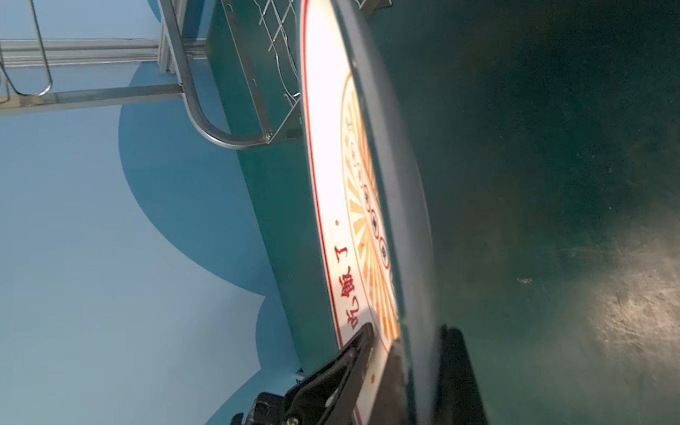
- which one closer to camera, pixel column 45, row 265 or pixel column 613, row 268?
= pixel column 613, row 268
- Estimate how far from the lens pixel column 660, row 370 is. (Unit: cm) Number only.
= 20.4
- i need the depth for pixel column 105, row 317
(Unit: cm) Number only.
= 75.6
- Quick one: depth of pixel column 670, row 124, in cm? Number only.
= 16.0
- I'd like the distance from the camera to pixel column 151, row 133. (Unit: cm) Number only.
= 83.0
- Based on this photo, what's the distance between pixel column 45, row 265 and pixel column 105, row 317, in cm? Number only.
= 12.6
